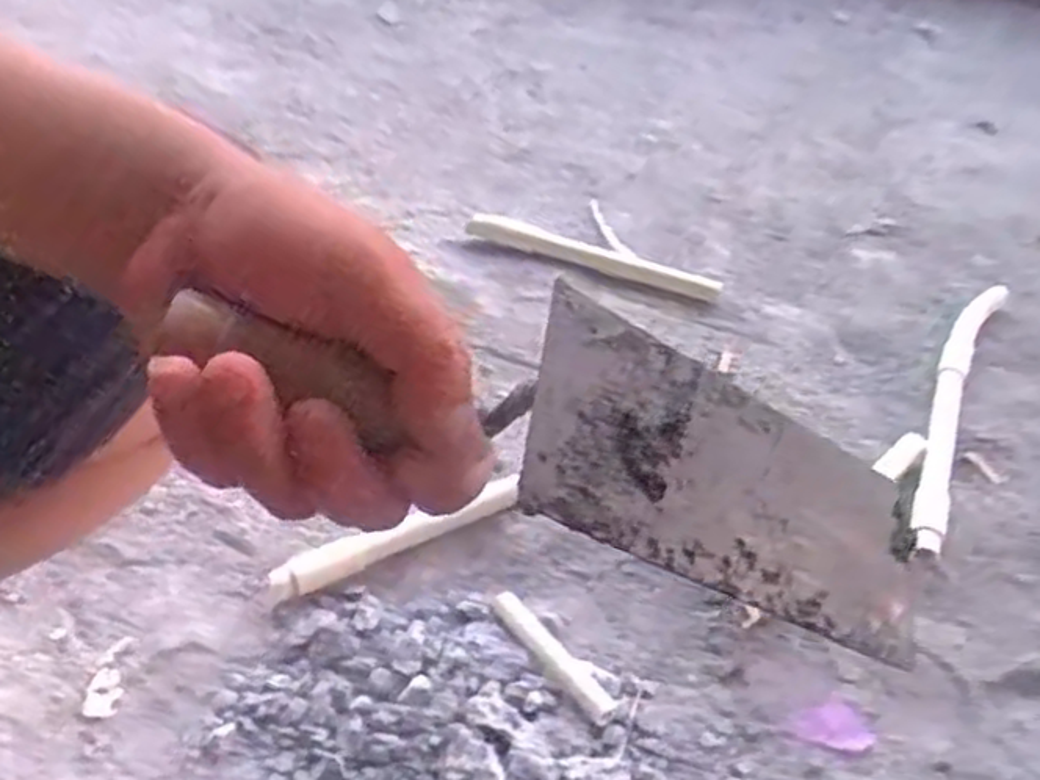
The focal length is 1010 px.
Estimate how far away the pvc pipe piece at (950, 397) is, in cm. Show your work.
Endpoints: (985, 289), (917, 551)
True size ≈ 22.4 cm
Size in pixels = sqrt((985 - 917)^2 + (551 - 289)^2) = 271 px
Depth = focal length * true size / size in pixels = 1010 * 22.4 / 271 = 83.5 cm
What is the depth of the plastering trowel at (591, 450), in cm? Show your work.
Endpoints: (171, 300), (905, 614)
True size ≈ 23.8 cm
Size in pixels = sqrt((905 - 171)^2 + (614 - 300)^2) = 798 px
Depth = focal length * true size / size in pixels = 1010 * 23.8 / 798 = 30.1 cm
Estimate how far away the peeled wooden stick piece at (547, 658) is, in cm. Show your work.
Endpoints: (494, 596), (611, 718)
True size ≈ 10.9 cm
Size in pixels = sqrt((611 - 494)^2 + (718 - 596)^2) = 169 px
Depth = focal length * true size / size in pixels = 1010 * 10.9 / 169 = 65.1 cm
